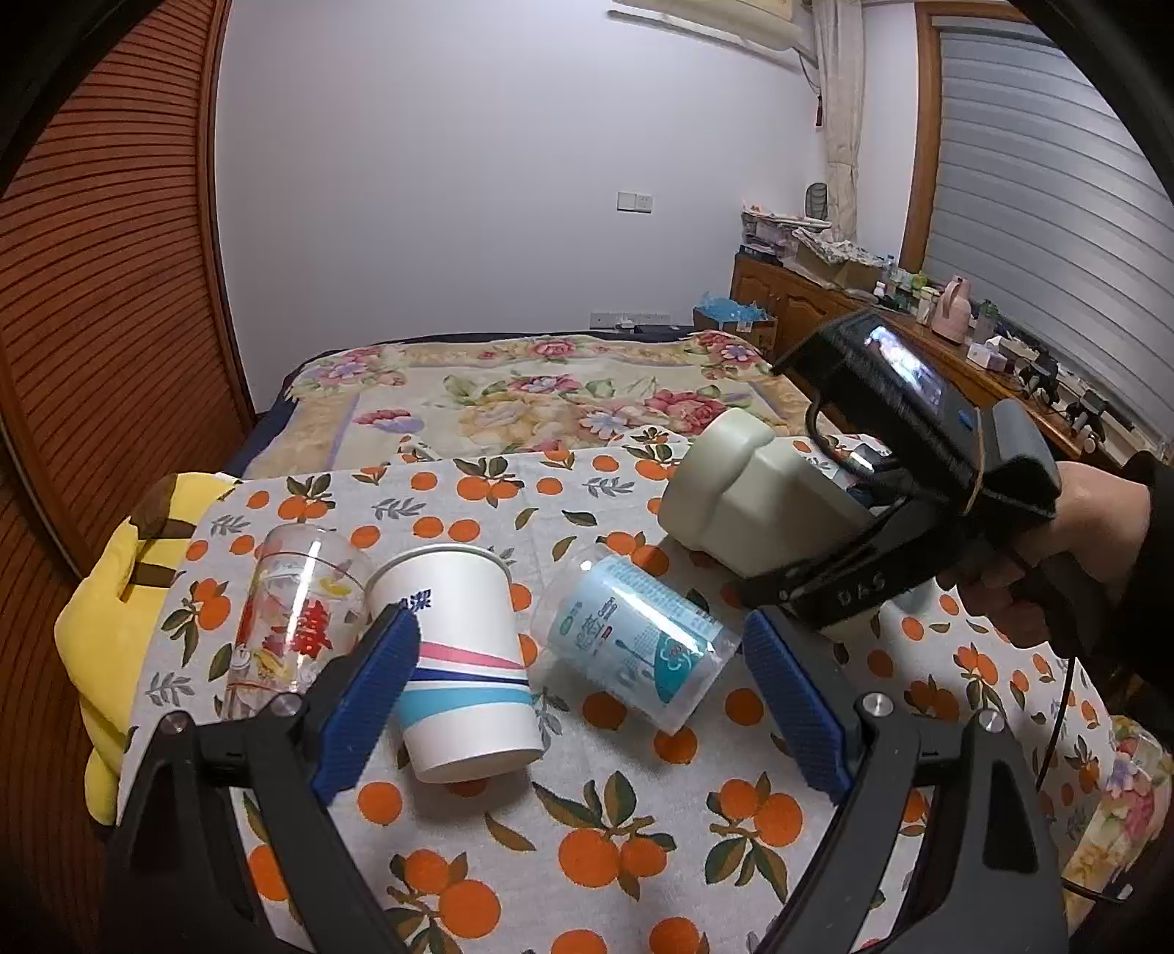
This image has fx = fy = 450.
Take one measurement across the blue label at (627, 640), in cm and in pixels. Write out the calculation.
Actual span ≈ 5.0 cm
Edges: (598, 683), (665, 586)
Span in pixels = √((665 - 598)² + (683 - 586)²) = 118 px
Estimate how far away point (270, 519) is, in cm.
26.6
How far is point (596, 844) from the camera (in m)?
0.140
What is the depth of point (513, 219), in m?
1.707
